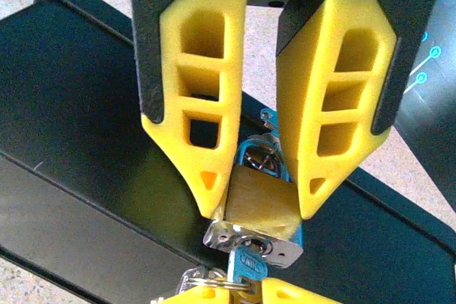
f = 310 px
Would a 4 inches advance of the gripper push its fingertips past the spot where they're even with the shackle located at [260, 153]? Reply YES or NO.
YES.
Gripper should avoid the shackle located at [260, 153]. Up or down in the image?
Down.
what's the camera-frame offset from the shackle located at [260, 153] to the padlock located at [258, 193] (left/right, up/down, forward/back)?
Left by 0.1 inches, then down by 0.6 inches, then back by 0.7 inches.
